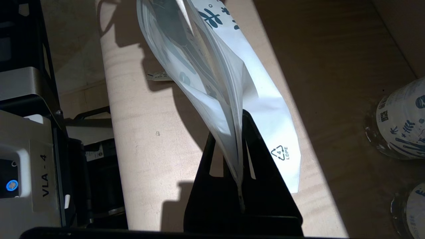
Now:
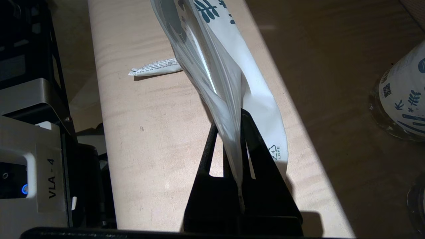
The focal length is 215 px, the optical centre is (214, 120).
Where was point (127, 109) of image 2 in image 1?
[142, 113]
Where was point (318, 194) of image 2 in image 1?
[320, 201]
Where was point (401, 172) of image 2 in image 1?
[387, 184]
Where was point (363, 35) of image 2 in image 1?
[361, 62]
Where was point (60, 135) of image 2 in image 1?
[52, 130]
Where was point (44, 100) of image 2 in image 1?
[35, 91]
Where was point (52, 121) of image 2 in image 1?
[43, 114]
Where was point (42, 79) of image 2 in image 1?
[31, 68]
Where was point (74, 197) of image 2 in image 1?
[67, 195]
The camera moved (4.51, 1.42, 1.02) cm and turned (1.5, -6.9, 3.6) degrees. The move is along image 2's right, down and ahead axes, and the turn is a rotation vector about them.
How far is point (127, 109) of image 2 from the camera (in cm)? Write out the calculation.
Match in image 1: (142, 113)
Lens distortion: small
Without the rotation = (142, 113) rotated by (-1.5, 6.9, -3.6) degrees = (170, 122)
Shift in x = 170 − 127 = 43 px
Pixels from centre = 170 − 214 = -44 px
Depth = (focal length × move right − pixels from centre × move ahead) ÷ shift = (215 × 4.51 − (-44) × 1.02) ÷ 43 = (969.65 − (-44.88)) ÷ 43 = 1014.53 ÷ 43 = 23.6 cm
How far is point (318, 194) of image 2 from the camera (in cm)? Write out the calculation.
Match in image 1: (320, 201)
Lens distortion: small
Without the rotation = (320, 201) rotated by (-1.5, 6.9, -3.6) degrees = (361, 205)
Shift in x = 361 − 318 = 43 px
Pixels from centre = 361 − 214 = 147 px
Depth = (focal length × move right − pixels from centre × move ahead) ÷ shift = (215 × 4.51 − 147 × 1.02) ÷ 43 = (969.65 − 149.94) ÷ 43 = 819.71 ÷ 43 = 19.1 cm
